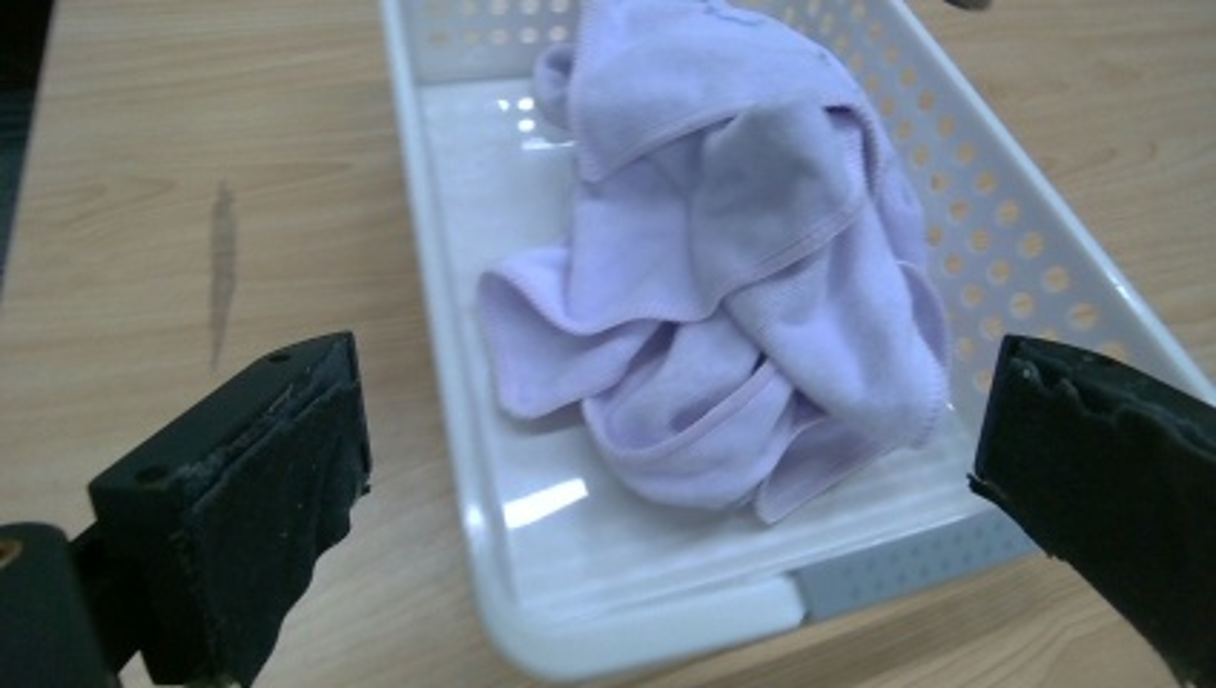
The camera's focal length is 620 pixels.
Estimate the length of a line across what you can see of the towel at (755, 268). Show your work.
Real size ≈ 15.7 cm
Edges: (572, 221), (942, 316)
Size in pixels = √((942 − 572)² + (316 − 221)²) = 382 px
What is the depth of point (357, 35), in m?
0.326
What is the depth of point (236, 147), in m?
0.277
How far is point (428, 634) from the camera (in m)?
0.189
